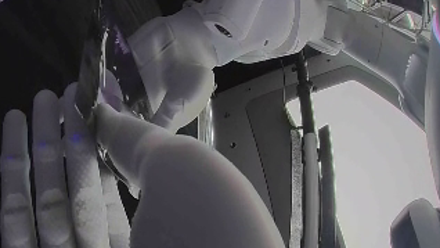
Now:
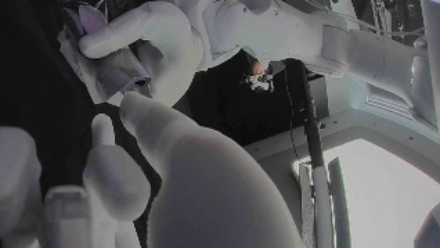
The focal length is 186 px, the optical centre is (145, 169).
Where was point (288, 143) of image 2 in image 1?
[280, 82]
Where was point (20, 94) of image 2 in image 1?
[9, 99]
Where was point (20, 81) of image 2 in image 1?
[6, 85]
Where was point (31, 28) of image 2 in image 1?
[6, 23]
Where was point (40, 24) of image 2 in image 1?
[15, 14]
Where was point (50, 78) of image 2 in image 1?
[36, 69]
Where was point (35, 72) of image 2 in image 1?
[20, 70]
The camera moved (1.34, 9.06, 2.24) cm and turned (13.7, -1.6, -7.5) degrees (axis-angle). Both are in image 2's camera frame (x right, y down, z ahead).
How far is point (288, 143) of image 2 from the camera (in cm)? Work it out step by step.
Same point in image 1: (280, 82)
Lens distortion: too large to triangulate
Estimated depth ≈ 219.3 cm
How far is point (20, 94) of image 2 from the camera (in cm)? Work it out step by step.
Same point in image 1: (9, 99)
Lens distortion: too large to triangulate
Estimated depth ≈ 53.9 cm
